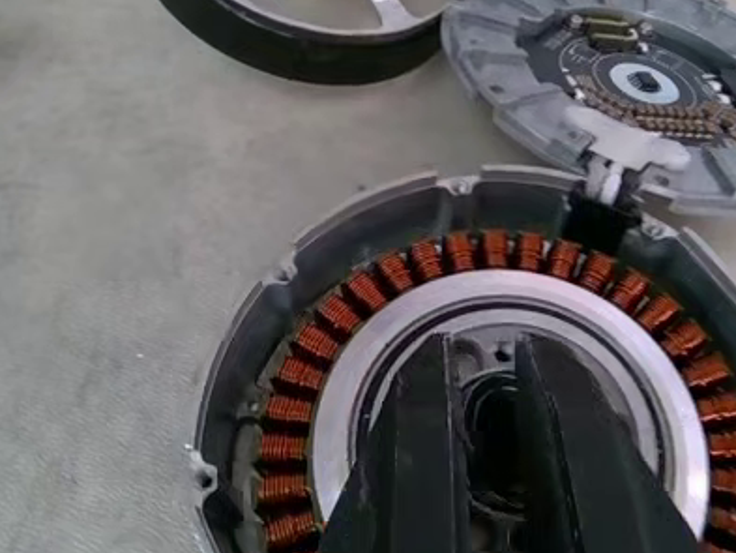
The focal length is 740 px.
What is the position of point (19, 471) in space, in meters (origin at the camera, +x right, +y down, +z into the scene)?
(-0.061, 0.034, 0.131)

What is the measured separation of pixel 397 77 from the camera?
17.4cm

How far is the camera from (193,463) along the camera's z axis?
0.326 feet

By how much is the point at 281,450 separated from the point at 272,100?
0.328 ft

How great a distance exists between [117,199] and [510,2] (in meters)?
0.097

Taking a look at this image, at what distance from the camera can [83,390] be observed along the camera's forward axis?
0.139m

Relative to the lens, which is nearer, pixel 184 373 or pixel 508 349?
pixel 508 349

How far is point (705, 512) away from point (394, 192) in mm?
65

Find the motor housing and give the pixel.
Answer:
(508, 439)

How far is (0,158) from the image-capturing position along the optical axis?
16.5 cm

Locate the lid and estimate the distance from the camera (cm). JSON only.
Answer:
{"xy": [647, 85], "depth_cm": 15.4}

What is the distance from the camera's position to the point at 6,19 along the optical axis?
18.4 centimetres

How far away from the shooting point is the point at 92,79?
0.176m

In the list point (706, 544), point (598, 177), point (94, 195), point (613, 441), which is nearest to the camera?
point (613, 441)

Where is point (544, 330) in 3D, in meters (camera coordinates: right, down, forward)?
(0.026, 0.008, 0.107)

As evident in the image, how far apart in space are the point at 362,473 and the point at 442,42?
10.5 centimetres

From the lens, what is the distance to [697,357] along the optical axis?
0.363ft

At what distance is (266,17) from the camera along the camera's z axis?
148 millimetres

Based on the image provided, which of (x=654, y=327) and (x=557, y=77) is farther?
(x=557, y=77)
